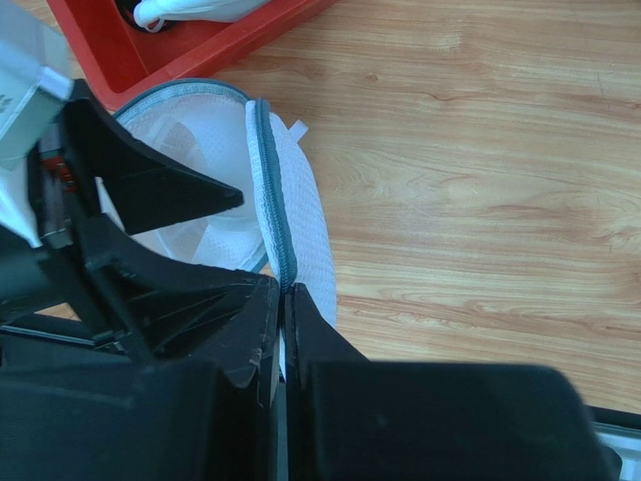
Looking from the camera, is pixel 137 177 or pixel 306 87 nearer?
pixel 137 177

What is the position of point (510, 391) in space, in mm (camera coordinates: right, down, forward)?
(14, 12, 34)

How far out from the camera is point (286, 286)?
13.5cm

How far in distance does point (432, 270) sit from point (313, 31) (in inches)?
9.14

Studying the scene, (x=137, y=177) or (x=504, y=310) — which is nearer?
(x=137, y=177)

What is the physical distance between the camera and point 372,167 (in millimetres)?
381

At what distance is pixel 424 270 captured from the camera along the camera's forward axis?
391 mm

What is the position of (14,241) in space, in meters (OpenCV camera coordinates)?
(-0.128, 0.000, 0.169)

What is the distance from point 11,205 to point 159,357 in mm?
92

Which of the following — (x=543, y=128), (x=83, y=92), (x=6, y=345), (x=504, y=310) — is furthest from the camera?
(x=6, y=345)

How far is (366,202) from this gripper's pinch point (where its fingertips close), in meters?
0.248

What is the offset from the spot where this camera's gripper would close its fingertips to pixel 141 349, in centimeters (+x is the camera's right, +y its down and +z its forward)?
(-6.7, 3.2, 3.7)

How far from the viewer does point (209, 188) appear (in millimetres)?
259

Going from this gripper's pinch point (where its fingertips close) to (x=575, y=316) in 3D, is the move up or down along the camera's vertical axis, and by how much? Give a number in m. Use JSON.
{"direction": "down", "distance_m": 0.049}

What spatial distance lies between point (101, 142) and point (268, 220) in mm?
129

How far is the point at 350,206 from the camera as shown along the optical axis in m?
0.387

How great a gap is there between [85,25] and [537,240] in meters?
0.406

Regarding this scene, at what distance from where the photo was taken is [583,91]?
1.178 feet

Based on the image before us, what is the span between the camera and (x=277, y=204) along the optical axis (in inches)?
5.48

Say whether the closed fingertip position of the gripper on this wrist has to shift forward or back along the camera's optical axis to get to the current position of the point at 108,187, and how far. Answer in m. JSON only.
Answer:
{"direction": "forward", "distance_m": 0.084}

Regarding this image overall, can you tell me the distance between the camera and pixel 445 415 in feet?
0.107

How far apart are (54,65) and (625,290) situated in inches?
17.12

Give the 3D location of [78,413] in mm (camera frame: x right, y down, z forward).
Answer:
(-18, 13, 31)

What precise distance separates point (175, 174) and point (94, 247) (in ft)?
0.333

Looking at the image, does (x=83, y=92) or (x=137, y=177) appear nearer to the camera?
(x=83, y=92)

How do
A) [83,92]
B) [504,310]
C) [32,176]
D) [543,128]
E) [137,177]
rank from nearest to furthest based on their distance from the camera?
[32,176] → [83,92] → [137,177] → [543,128] → [504,310]

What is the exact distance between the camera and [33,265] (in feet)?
0.561
